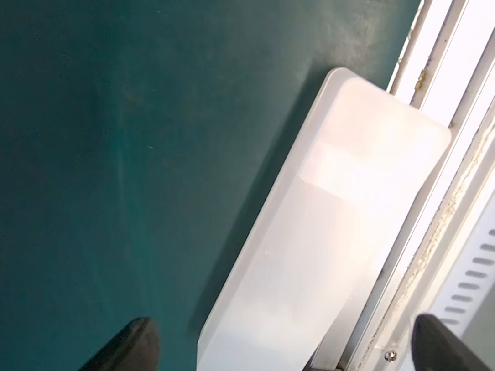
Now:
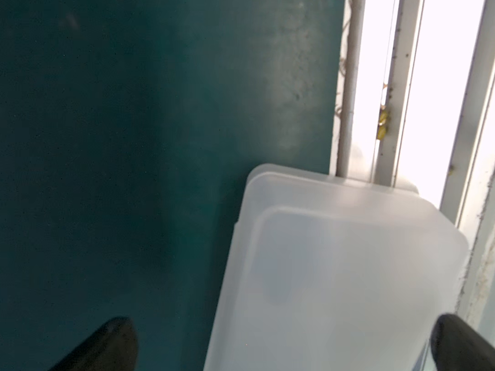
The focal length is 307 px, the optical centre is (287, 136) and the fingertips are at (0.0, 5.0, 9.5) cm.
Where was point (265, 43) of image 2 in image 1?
[373, 5]
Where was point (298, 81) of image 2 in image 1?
[384, 34]
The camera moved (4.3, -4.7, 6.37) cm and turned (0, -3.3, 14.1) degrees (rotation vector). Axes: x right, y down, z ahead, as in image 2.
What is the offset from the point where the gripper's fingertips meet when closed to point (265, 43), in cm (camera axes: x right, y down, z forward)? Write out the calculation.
In image 1: (373, 5)
Lens distortion: small
Without the rotation = (373, 5) rotated by (0, 3.3, -14.1) degrees = (357, -16)
Disparity in x = 357 − 265 = 92 px
Pixels from centre = 357 − 287 = 70 px
Depth = (focal length × move right − pixels from centre × move ahead) / disparity = (307 × 4.3 − 70 × 6.37) / 92 = (1320.1 − 445.9) / 92 = 874.2 / 92 = 9.5 cm
Right of the camera ≈ -0.7 cm
Down from the camera ≈ -2.7 cm
From the fingertips = (right, down, depth) − fingertips = (-0.7, -2.7, 9.5) − (0.0, 5.0, 9.5) = (-0.7, -7.7, 0.0) cm
Would closing now pinch that exact spot? no
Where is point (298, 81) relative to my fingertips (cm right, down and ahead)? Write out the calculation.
In image 1: (384, 34)
Lens distortion: small
Without the rotation = (384, 34) rotated by (0, 3.3, -14.1) degrees = (375, 9)
Disparity in x = 375 − 298 = 77 px
Pixels from centre = 375 − 287 = 88 px
Depth = (focal length × move right − pixels from centre × move ahead) / disparity = (307 × 4.3 − 88 × 6.37) / 77 = (1320.1 − 560.56) / 77 = 759.54 / 77 = 9.9 cm
Right of the camera = (x − centre x) × depth / focal length = (298 − 287) × 9.9 / 307 = 0.4 cm
Down from the camera = (y − centre y) × depth / focal length = (81 − 136) × 9.9 / 307 = -1.8 cm
From the fingertips = (right, down, depth) − fingertips = (0.4, -1.8, 9.9) − (0.0, 5.0, 9.5) = (0.4, -6.8, 0.4) cm
Would closing now pinch that exact spot? no
